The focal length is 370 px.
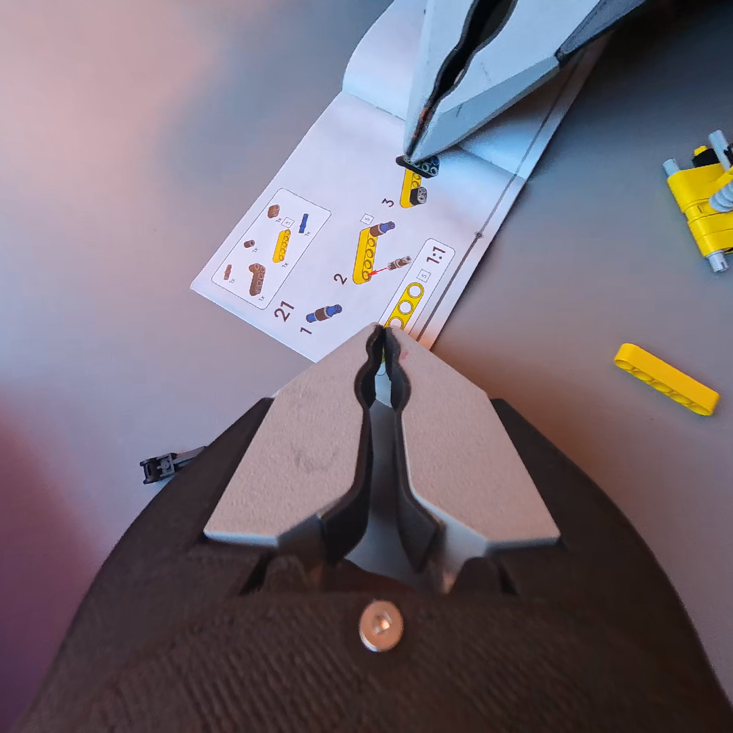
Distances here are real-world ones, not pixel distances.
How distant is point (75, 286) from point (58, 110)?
0.10 metres

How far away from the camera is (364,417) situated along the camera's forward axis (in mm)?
92

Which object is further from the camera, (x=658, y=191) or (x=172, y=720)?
(x=658, y=191)

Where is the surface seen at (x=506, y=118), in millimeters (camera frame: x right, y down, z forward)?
(67, -118, 172)

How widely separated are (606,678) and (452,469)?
3.8cm

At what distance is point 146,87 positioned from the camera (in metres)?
0.19

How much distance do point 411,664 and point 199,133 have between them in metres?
0.22

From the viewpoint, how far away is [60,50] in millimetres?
198

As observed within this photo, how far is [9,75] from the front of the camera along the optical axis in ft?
0.64

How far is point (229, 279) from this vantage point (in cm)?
16.4

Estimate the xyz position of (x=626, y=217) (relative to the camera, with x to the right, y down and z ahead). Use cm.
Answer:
(11.8, -6.7, 16.2)

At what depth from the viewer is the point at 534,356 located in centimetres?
15.0

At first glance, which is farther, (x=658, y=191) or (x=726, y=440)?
(x=658, y=191)

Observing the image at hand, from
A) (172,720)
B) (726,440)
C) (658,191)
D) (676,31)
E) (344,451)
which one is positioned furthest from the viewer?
(676,31)

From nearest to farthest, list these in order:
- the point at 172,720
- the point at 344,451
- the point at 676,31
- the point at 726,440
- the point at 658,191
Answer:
the point at 172,720, the point at 344,451, the point at 726,440, the point at 658,191, the point at 676,31

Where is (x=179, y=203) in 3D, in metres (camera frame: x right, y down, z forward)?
(-0.084, -0.074, 0.174)

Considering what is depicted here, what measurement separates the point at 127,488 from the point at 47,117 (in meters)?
0.18

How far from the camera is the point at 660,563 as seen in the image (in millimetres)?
129

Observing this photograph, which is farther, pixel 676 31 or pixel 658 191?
pixel 676 31

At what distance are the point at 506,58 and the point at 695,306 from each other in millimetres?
125

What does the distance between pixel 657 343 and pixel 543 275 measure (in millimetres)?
54

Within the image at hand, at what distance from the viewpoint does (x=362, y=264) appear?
0.16 metres

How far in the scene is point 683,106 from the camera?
17.4cm
